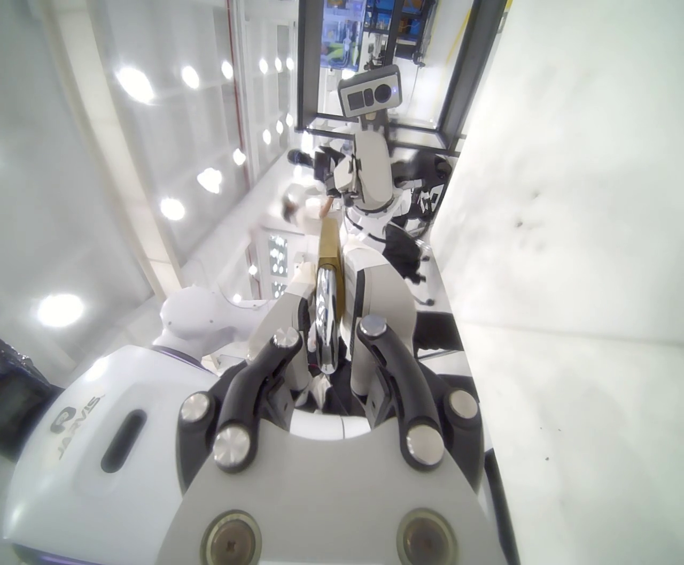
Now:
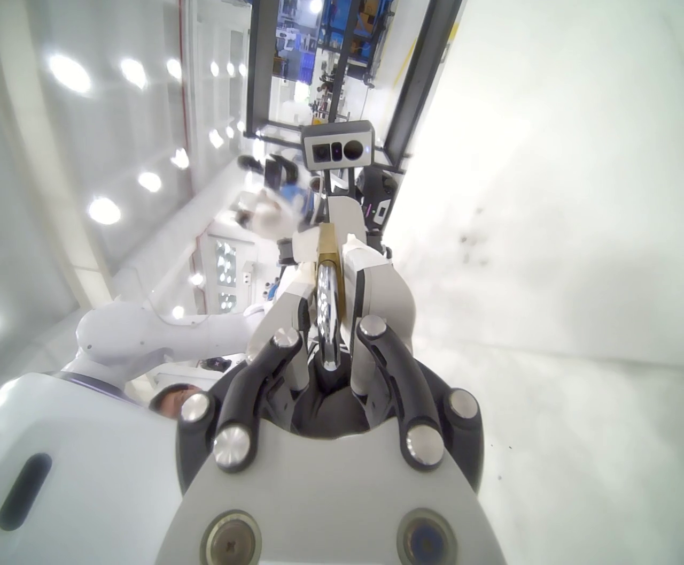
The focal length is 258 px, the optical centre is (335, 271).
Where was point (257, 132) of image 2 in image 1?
[307, 126]
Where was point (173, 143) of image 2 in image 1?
[229, 142]
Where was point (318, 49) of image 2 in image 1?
[365, 33]
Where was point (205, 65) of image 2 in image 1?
[254, 62]
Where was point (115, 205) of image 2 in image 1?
[181, 202]
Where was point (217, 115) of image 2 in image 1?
[267, 112]
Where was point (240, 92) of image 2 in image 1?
[288, 86]
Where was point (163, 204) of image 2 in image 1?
[223, 199]
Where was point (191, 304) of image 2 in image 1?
[248, 293]
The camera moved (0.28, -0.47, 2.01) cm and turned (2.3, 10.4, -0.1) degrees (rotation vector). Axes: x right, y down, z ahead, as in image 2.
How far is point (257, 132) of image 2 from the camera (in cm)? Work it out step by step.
Match in image 1: (307, 126)
Lens distortion: small
Without the rotation = (307, 126) rotated by (-2.3, -10.4, 0.1) degrees = (260, 134)
Disparity in x = 260 - 257 = 3 px, too small to triangulate
Depth by eye ≈ 112.7 cm
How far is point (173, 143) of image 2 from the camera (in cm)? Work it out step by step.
Match in image 1: (229, 142)
Lens distortion: small
Without the rotation = (229, 142) rotated by (-2.3, -10.4, 0.1) degrees = (172, 143)
Disparity in x = 172 - 173 = -1 px, too small to triangulate
Depth by eye ≈ 422.7 cm
